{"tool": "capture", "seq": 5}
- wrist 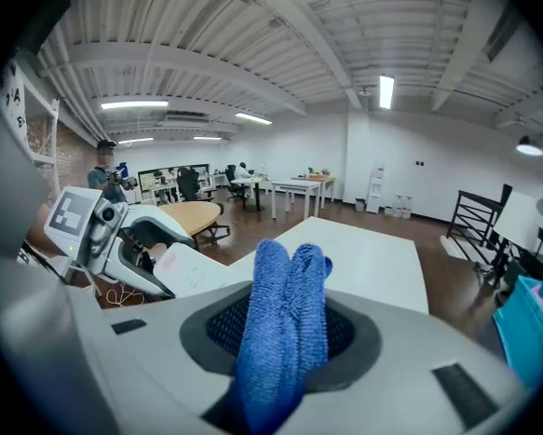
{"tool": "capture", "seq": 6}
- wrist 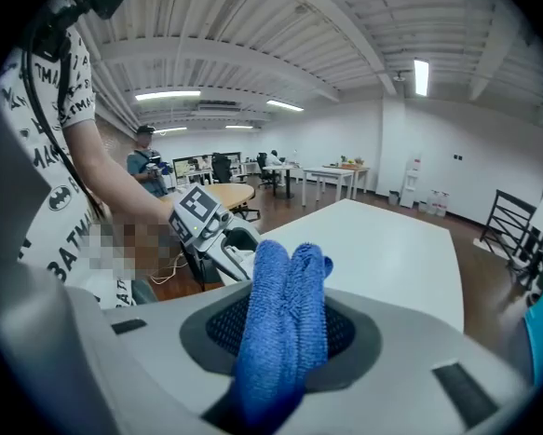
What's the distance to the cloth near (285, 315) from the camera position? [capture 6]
6 centimeters
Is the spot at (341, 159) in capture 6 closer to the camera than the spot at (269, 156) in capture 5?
yes
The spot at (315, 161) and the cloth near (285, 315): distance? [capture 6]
484 centimeters
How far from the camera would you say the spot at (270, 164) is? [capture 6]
391 centimeters
